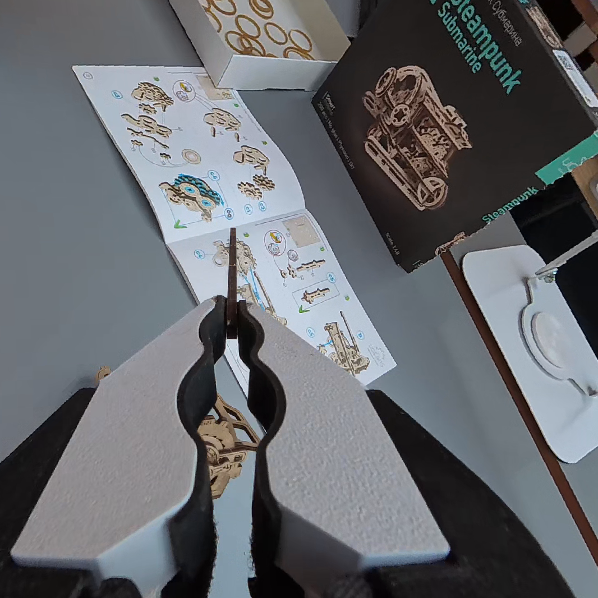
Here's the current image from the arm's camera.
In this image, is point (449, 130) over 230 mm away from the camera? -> yes
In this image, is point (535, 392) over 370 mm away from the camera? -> yes
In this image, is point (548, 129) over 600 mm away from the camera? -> no
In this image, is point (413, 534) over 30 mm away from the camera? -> yes
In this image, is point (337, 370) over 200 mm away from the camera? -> no
